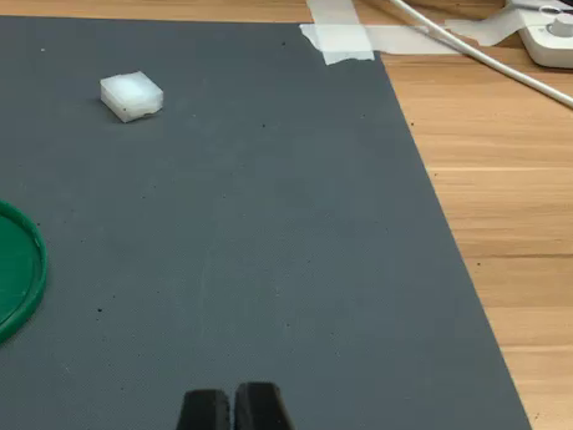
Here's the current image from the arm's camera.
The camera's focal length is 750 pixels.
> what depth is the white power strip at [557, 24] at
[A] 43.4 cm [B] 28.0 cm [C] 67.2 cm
[A]
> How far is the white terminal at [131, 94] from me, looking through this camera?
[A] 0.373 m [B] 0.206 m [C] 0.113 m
[A]
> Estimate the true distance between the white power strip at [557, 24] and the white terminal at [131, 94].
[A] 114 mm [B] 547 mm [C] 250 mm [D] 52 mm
[C]
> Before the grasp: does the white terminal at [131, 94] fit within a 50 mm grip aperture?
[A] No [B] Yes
[B]
